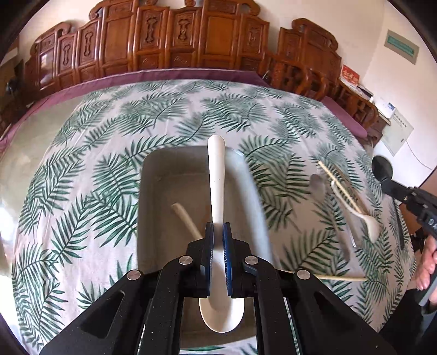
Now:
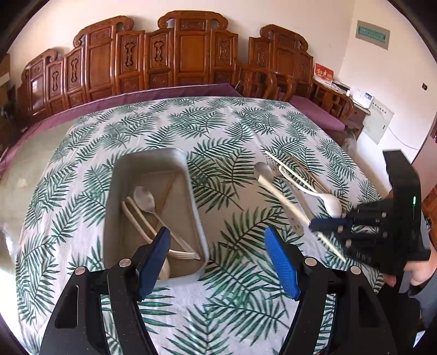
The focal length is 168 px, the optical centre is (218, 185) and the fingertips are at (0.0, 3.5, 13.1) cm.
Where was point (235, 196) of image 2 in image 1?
[292, 214]
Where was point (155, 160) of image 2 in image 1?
[197, 159]
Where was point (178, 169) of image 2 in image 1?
[228, 173]
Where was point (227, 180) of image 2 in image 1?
[282, 192]
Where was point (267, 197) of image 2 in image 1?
[321, 217]
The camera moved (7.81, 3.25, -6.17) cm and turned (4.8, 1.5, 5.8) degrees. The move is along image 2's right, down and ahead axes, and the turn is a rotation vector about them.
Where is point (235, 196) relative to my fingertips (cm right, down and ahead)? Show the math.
Same point in image 1: (292, 214)
Lens distortion: too large to triangulate
Estimated depth ≈ 28.9 cm
Right of the camera = (x - centre x) · depth / focal length = (235 - 218) · 28.9 / 168 = 2.9 cm
Down from the camera = (y - centre y) · depth / focal length = (196 - 185) · 28.9 / 168 = 1.9 cm
Offset = (right, down, depth) - fingertips = (2.9, 1.9, 28.9) - (0.0, 3.5, 13.1) = (2.9, -1.6, 15.8) cm
Between the fingers? no
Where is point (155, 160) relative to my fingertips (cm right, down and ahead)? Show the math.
Same point in image 1: (197, 159)
Lens distortion: too large to triangulate
Estimated depth ≈ 28.1 cm
Right of the camera ≈ -11.1 cm
Down from the camera ≈ -4.4 cm
Offset = (right, down, depth) - fingertips = (-11.1, -4.4, 28.1) - (0.0, 3.5, 13.1) = (-11.1, -7.9, 15.0) cm
Between the fingers? no
